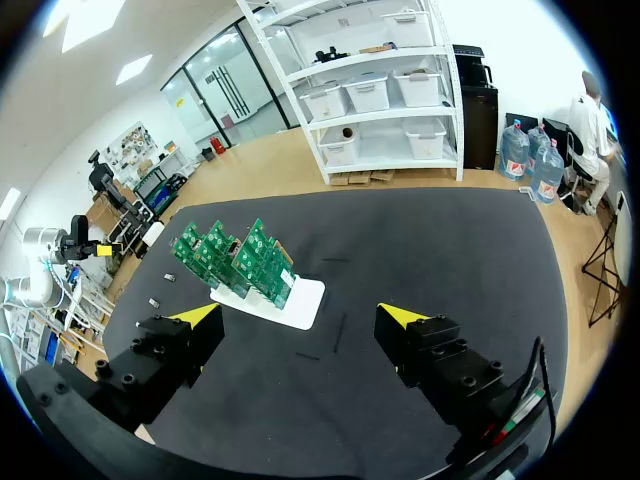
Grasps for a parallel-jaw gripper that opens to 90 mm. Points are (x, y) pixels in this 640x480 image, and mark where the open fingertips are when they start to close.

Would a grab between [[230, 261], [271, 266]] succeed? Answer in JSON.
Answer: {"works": true}

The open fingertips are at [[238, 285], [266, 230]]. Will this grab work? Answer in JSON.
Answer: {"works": true}

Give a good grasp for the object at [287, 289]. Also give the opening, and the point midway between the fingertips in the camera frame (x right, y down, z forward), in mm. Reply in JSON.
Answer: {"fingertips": [[243, 283], [267, 232]], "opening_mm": 75, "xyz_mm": [-59, 27, 242]}

